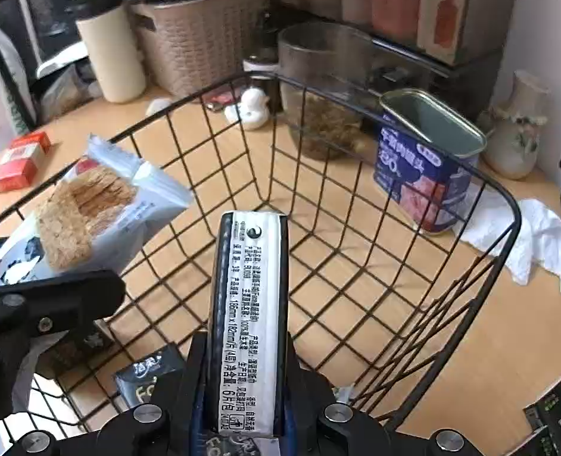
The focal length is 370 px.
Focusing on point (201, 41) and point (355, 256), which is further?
point (201, 41)

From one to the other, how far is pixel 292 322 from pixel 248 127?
0.233 metres

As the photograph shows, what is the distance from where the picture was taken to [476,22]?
0.249m

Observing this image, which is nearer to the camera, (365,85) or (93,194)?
(93,194)

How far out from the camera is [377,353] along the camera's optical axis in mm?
235

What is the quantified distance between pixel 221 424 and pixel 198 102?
1.399 feet

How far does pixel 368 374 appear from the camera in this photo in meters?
0.226

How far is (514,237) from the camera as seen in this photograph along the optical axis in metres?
0.150

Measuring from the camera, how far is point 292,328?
9.82 inches

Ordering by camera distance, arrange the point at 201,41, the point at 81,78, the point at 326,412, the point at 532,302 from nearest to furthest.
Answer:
the point at 326,412, the point at 532,302, the point at 201,41, the point at 81,78

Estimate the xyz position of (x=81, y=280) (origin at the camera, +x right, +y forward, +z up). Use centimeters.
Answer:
(-6.6, 10.9, -1.7)

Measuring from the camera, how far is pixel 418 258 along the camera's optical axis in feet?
0.937

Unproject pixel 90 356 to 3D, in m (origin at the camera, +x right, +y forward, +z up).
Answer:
(-0.136, 0.229, -0.093)

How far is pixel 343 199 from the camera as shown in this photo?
330 mm

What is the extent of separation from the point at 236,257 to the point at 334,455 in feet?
0.187

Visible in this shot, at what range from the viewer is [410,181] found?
28.9cm

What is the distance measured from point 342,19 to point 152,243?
0.288m

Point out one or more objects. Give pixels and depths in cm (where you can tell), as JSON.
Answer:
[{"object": "wire basket", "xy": [467, 277]}, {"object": "black box", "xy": [249, 319], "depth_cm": 9.3}, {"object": "black shelf rack", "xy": [14, 3], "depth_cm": 76.4}]
